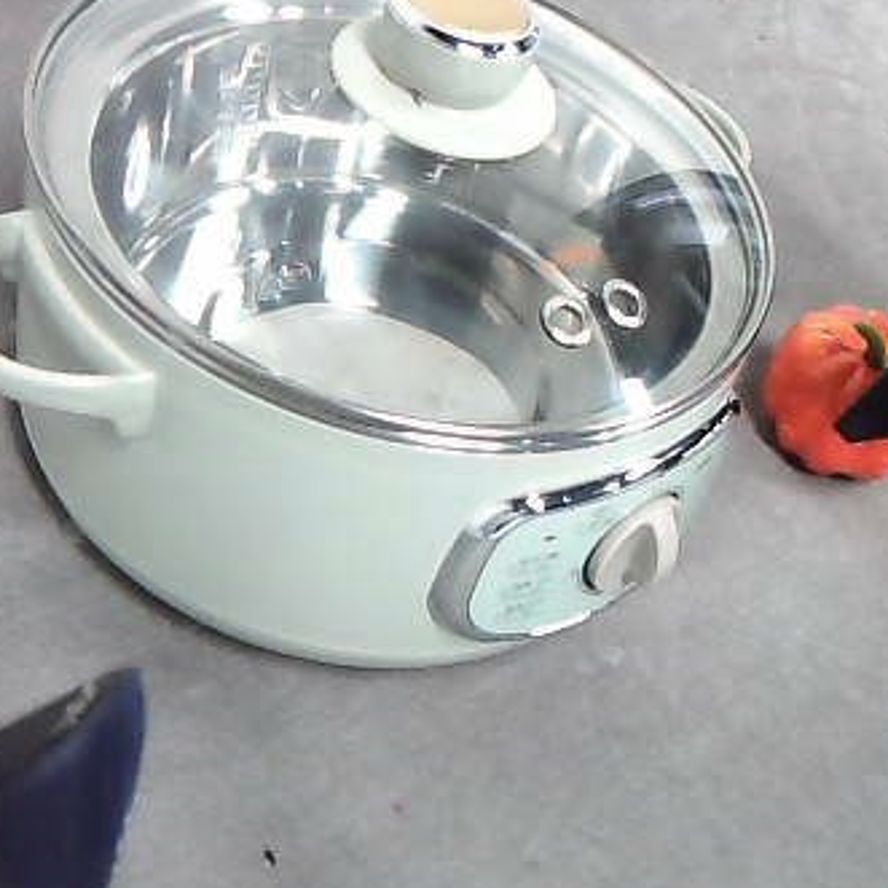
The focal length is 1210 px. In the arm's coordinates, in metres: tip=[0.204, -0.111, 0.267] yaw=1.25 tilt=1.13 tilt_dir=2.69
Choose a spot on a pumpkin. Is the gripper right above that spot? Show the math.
Pumpkin: pixel (830, 379)
Where the gripper would land: below the picture
Error right in the picture ~ 0.178 m
Error up in the picture ~ 0.313 m
Picture right, in the arm's axes = (cos(yaw), sin(yaw)) = (cos(1.25), sin(1.25)) = (0.315, 0.949)
Picture up, in the arm's axes = (-sin(yaw), cos(yaw)) = (-0.949, 0.315)
Move = error right * picture right + error up * picture up = 0.178 * (0.315, 0.949) + 0.313 * (-0.949, 0.315) = (-0.241, 0.268) m
New position = tip + move = (0.204, -0.111) + (-0.241, 0.268) = (-0.037, 0.157) m
Distance to move = sqrt((-0.241)**2 + 0.268**2) = 0.360 m
Lined up (within 0.02 m)? 0.360 >= 0.02, so no
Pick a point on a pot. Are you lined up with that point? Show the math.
Pot: pixel (285, 492)
Where the gripper would land: below the picture
Error right in the picture ~ -0.037 m
Error up in the picture ~ 0.154 m
Picture right, in the arm's axes = (cos(yaw), sin(yaw)) = (cos(1.25), sin(1.25)) = (0.315, 0.949)
Picture up, in the arm's axes = (-sin(yaw), cos(yaw)) = (-0.949, 0.315)
Move = error right * picture right + error up * picture up = -0.037 * (0.315, 0.949) + 0.154 * (-0.949, 0.315) = (-0.158, 0.013) m
New position = tip + move = (0.204, -0.111) + (-0.158, 0.013) = (0.046, -0.098) m
Distance to move = sqrt((-0.158)**2 + 0.013**2) = 0.159 m
Lined up (within 0.02 m)? 0.159 >= 0.02, so no
